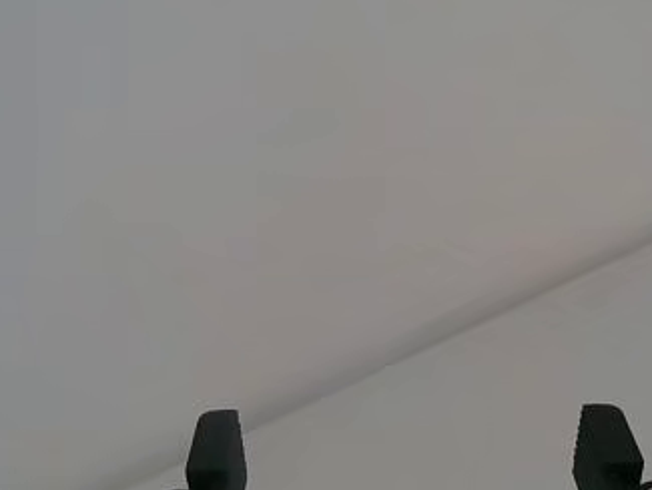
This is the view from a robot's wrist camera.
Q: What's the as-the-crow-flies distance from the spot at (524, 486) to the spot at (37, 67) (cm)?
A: 26.1 cm
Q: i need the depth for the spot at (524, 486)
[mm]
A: 323 mm
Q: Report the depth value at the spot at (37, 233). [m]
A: 0.347 m
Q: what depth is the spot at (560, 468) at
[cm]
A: 33.0 cm
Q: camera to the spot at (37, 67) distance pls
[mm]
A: 327 mm
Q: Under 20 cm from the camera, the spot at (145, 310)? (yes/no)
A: no
